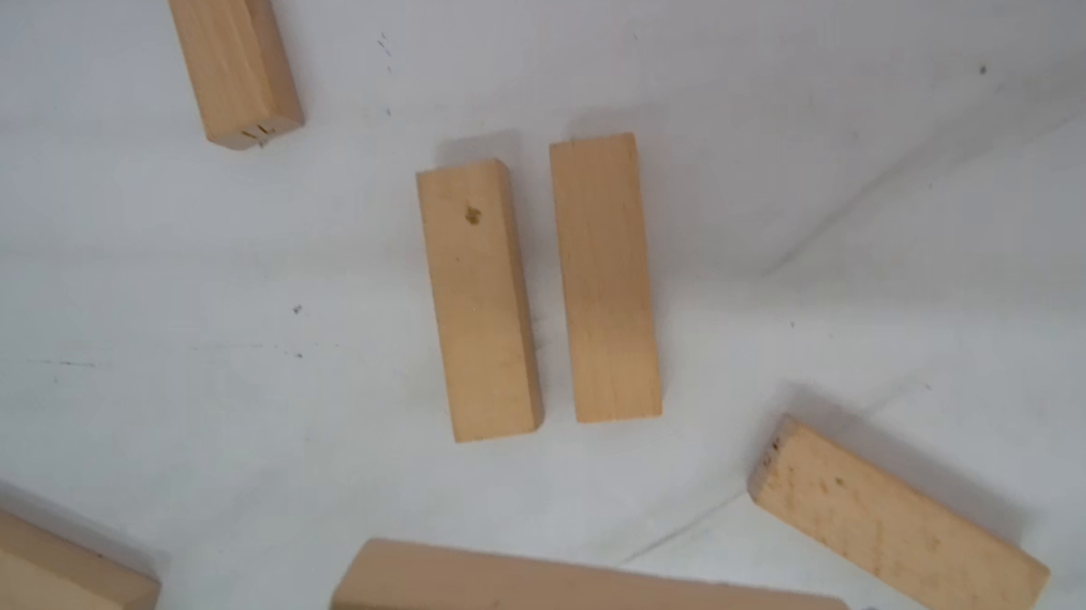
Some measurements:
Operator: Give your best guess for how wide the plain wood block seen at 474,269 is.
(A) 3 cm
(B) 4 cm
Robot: A
